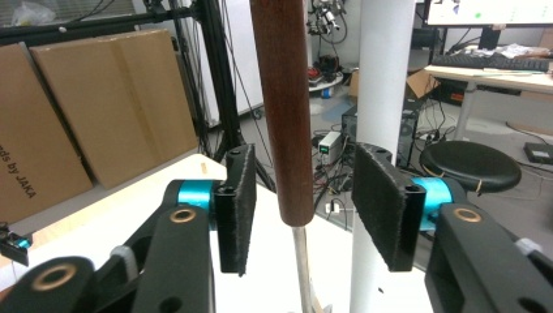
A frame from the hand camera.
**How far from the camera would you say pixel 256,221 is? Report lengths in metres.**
0.572

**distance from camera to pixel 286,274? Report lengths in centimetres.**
45.6

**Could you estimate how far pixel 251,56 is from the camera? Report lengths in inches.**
97.2

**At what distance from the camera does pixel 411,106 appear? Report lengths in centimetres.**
176.8

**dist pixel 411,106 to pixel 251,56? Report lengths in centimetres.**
139.2

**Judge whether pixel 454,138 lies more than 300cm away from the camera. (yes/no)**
no

